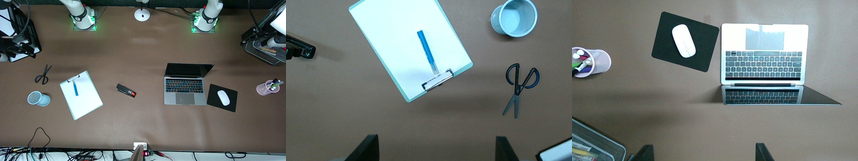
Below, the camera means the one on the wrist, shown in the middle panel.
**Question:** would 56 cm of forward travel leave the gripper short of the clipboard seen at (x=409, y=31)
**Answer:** no

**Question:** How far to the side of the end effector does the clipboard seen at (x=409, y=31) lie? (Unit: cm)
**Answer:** Something like 10.3 cm to the left.

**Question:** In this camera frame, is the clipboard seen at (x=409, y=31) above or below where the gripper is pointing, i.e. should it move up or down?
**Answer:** It has to go up to point at the clipboard seen at (x=409, y=31).

